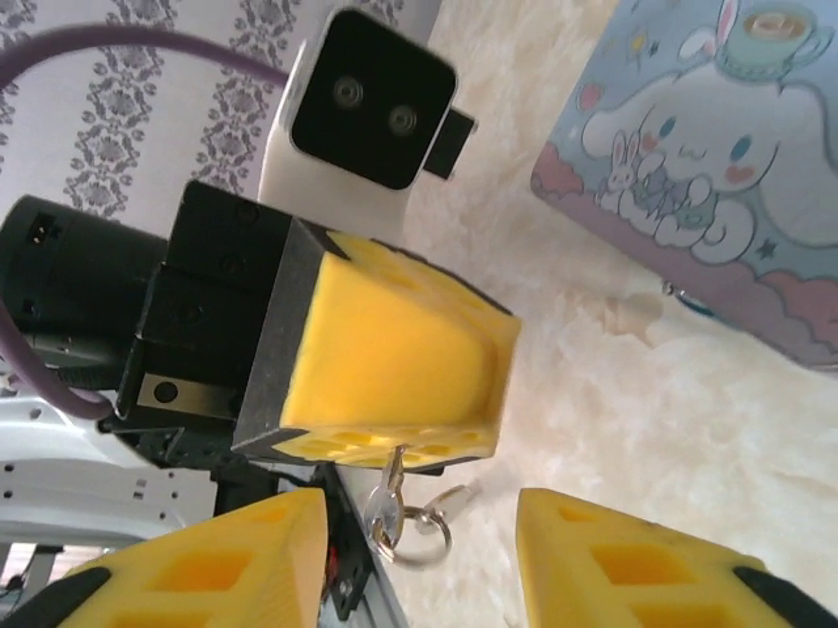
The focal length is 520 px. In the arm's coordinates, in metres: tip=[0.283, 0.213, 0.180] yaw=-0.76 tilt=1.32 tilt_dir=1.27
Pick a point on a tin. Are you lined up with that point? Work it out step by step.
Tin: pixel (706, 143)
Going straight down, the gripper lands: right of the picture
Error right in the picture ≈ 0.038 m (measured in the arm's xy plane; from this camera angle, the point appears left of the landing spot)
Error up in the picture ≈ 0.121 m
Picture right, in the arm's axes = (cos(yaw), sin(yaw)) = (cos(-0.76), sin(-0.76)) = (0.725, -0.689)
Picture up, in the arm's axes = (-sin(yaw), cos(yaw)) = (0.689, 0.725)
Move = error right × picture right + error up × picture up = 0.038 × (0.725, -0.689) + 0.121 × (0.689, 0.725) = (0.111, 0.062) m
Target = tip + move = (0.283, 0.213) + (0.111, 0.062) = (0.394, 0.275) m
Distance to move = √(0.111² + 0.062²) = 0.127 m
Lined up (within 0.02 m)? 0.127 ≥ 0.02, so no
